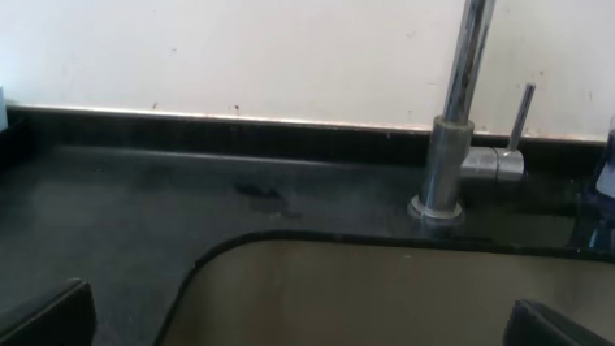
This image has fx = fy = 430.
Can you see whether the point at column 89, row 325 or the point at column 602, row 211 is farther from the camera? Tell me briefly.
My answer is the point at column 602, row 211.

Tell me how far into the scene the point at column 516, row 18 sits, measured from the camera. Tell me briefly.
It's 45.2 centimeters away.

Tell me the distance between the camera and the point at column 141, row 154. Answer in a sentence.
The camera is 51.2 centimeters from the point at column 141, row 154.

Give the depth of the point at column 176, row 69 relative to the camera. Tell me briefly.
I'd say 48.3 centimeters.

